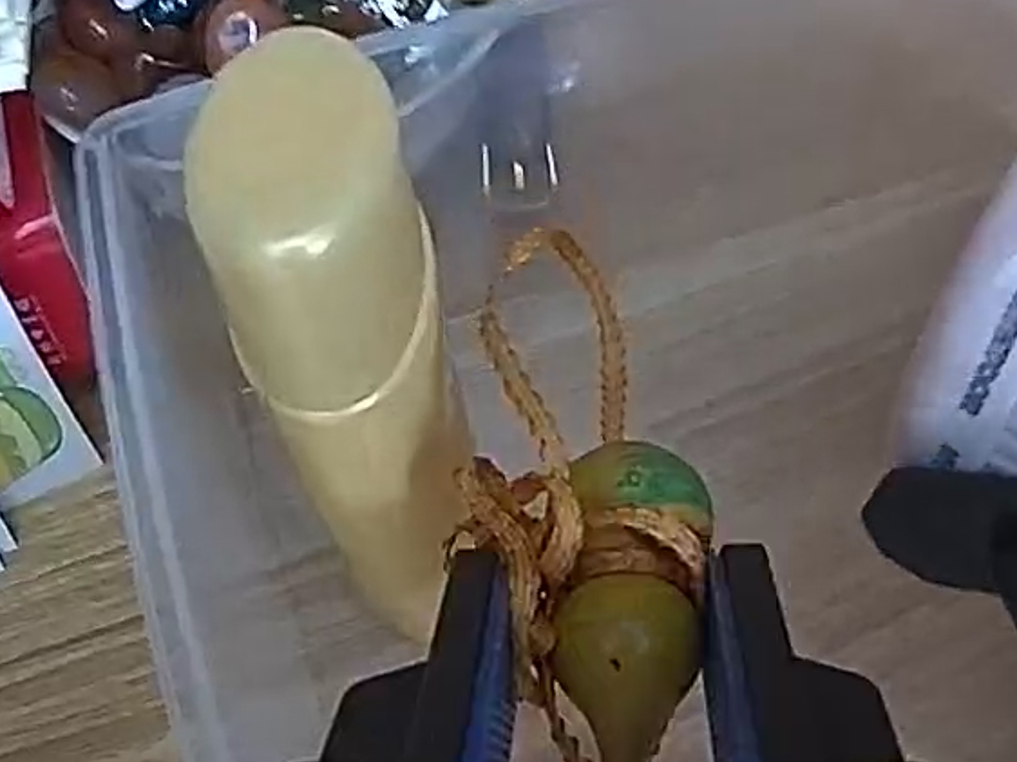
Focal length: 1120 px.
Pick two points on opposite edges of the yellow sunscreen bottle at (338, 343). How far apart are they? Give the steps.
Actual size ≈ 2.5 cm
Edges: (241, 372), (445, 313)
Size in the image = √((445 - 241)² + (372 - 313)²) = 212 px
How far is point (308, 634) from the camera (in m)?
0.184
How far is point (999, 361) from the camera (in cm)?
12.1
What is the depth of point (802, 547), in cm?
20.2
